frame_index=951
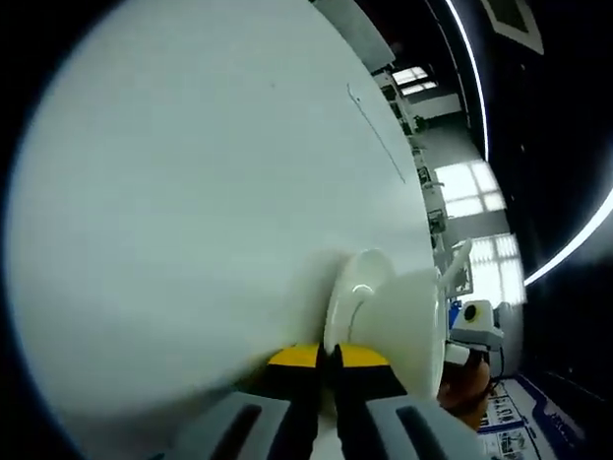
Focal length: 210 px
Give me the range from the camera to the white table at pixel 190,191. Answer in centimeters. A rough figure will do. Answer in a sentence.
It's about 8 centimeters away.
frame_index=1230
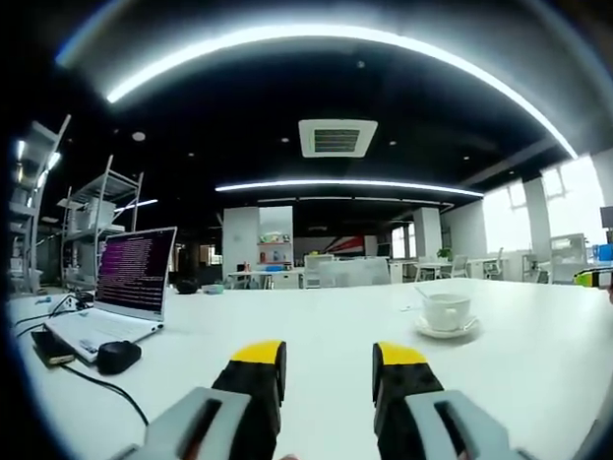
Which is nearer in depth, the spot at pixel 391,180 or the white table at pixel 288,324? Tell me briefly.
Should be the white table at pixel 288,324.
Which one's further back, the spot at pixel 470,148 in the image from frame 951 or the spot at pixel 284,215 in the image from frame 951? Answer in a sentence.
The spot at pixel 470,148 in the image from frame 951 is farther.
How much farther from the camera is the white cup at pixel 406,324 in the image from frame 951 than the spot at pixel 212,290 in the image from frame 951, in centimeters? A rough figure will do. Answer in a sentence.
It's 2 centimeters farther away.
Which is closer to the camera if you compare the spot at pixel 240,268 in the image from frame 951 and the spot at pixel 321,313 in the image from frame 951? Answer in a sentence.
That would be the spot at pixel 240,268 in the image from frame 951.
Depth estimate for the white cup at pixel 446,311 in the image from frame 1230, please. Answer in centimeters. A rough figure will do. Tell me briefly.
Roughly 27 centimeters.
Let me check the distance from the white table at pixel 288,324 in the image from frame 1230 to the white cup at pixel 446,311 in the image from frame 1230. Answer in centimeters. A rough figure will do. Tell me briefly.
roughly 36 centimeters
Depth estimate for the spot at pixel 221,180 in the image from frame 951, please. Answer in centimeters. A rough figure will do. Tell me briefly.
Depth: 9 centimeters.
